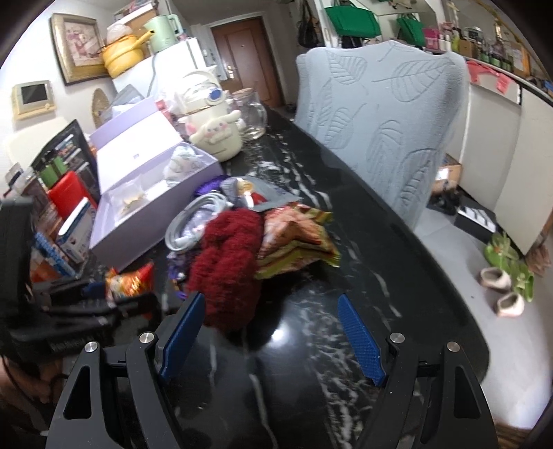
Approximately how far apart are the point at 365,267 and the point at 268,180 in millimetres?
194

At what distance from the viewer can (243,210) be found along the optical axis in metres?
0.181

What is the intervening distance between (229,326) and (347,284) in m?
0.101

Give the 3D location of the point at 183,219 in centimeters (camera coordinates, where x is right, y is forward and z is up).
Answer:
(-9.8, 21.8, 1.8)

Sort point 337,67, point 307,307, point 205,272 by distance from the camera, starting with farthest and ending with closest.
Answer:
point 337,67, point 307,307, point 205,272

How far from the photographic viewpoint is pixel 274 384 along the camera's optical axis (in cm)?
12.6

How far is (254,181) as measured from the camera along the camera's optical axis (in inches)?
8.89

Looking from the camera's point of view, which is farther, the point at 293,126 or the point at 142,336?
the point at 293,126

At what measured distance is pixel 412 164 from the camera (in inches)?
10.09

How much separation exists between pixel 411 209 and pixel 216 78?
42.4 centimetres

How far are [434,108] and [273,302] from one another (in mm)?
315

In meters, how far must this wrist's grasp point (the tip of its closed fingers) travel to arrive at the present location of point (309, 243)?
0.048

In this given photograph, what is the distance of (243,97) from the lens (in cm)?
37.4

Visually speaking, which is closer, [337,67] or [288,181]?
[288,181]

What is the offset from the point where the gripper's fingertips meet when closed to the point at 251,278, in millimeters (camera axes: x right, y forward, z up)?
(-15, 15, 7)

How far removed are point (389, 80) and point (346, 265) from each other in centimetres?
34.3

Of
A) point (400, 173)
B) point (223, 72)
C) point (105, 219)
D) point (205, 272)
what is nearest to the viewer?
point (205, 272)

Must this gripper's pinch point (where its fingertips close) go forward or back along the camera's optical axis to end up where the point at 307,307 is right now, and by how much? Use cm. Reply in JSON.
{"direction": "forward", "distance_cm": 3.5}

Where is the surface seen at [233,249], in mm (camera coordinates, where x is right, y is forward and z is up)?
(-26, 144, -9)

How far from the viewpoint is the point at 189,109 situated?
31.0 cm

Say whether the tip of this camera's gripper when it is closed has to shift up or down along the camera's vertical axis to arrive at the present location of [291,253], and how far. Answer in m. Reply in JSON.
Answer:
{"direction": "up", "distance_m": 0.023}

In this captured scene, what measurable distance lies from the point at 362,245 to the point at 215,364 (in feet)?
0.557

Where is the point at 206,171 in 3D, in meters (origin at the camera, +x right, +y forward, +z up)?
(-0.088, 0.266, 0.085)

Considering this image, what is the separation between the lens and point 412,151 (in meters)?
0.250

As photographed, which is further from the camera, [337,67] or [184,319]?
[337,67]

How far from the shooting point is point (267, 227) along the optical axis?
0.542ft

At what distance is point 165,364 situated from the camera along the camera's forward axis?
0.204 feet
